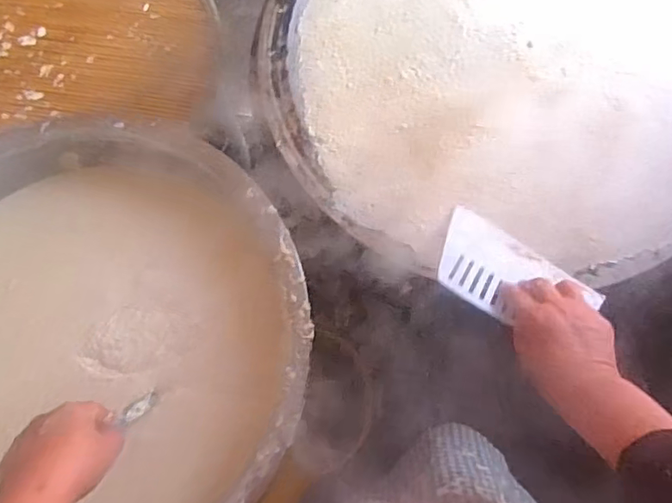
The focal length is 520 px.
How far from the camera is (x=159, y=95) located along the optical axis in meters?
0.873

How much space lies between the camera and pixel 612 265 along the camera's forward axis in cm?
58.1

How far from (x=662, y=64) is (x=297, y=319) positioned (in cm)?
56.2

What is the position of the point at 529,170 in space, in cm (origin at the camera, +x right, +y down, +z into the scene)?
(22.9, -9.6, 60.0)

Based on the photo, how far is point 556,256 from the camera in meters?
0.584

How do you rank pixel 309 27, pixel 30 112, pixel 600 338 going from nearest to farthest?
pixel 600 338
pixel 309 27
pixel 30 112

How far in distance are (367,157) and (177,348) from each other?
13.36 inches

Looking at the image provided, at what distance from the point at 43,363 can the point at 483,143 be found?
2.036ft

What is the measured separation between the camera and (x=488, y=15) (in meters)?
0.640

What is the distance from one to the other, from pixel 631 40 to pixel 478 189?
11.65 inches

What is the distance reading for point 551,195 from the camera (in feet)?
1.945

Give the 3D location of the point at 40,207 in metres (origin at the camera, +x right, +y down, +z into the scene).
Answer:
(-0.394, -0.063, 0.715)

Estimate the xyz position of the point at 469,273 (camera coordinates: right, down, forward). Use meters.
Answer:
(0.139, 0.021, 0.540)

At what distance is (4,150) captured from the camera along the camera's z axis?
67.9 centimetres

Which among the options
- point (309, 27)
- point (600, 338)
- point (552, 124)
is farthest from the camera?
point (309, 27)

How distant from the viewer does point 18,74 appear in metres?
0.884

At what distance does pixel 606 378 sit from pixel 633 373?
1013mm

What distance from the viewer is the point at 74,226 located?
0.718m

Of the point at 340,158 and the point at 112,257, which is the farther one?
the point at 112,257

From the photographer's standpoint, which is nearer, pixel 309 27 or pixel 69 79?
pixel 309 27

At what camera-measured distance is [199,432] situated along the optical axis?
0.665 m

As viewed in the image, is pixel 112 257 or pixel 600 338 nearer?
pixel 600 338

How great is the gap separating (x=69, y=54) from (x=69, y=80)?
52mm
